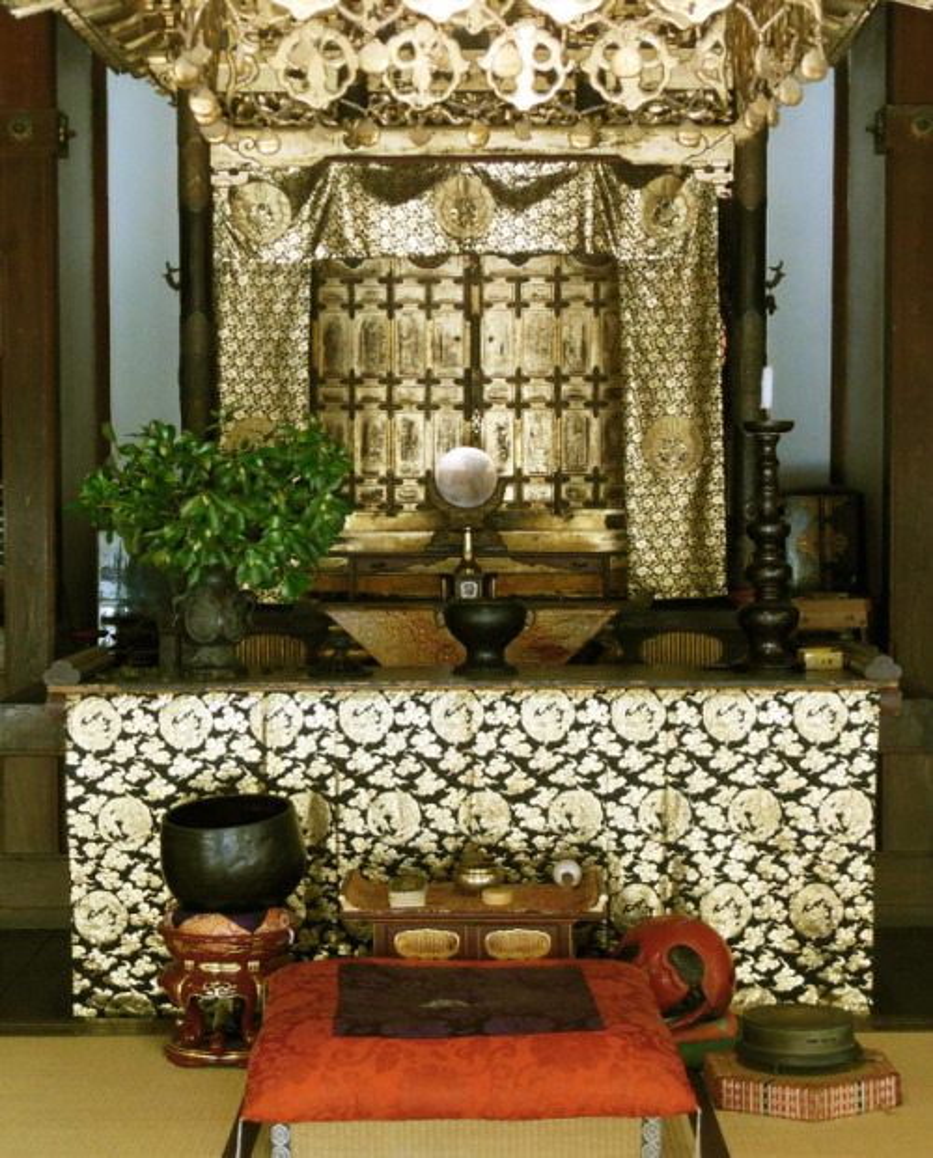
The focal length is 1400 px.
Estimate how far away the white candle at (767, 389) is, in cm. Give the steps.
Edge pixels: (768, 365), (766, 413)
Physical span ~ 12.3 cm
Span in pixels = sqrt((768 - 766)**2 + (413 - 365)**2) = 48 px
Depth = focal length * physical span / span in pixels = 1400 * 12.3 / 48 = 358.8 cm
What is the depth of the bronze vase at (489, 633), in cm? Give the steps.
Edge pixels: (443, 621), (526, 621)
Physical span ~ 22.3 cm
Span in pixels = 526 - 443 = 83 px
Depth = focal length * physical span / span in pixels = 1400 * 22.3 / 83 = 376.1 cm
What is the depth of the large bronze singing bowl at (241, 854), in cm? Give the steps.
Edge pixels: (161, 854), (305, 854)
Physical span ~ 33.8 cm
Span in pixels = 305 - 161 = 144 px
Depth = focal length * physical span / span in pixels = 1400 * 33.8 / 144 = 328.6 cm
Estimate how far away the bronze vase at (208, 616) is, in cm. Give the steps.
Edge pixels: (215, 568), (214, 677)
Physical span ~ 28.9 cm
Span in pixels = sqrt((215 - 214)**2 + (677 - 568)**2) = 109 px
Depth = focal length * physical span / span in pixels = 1400 * 28.9 / 109 = 371.2 cm
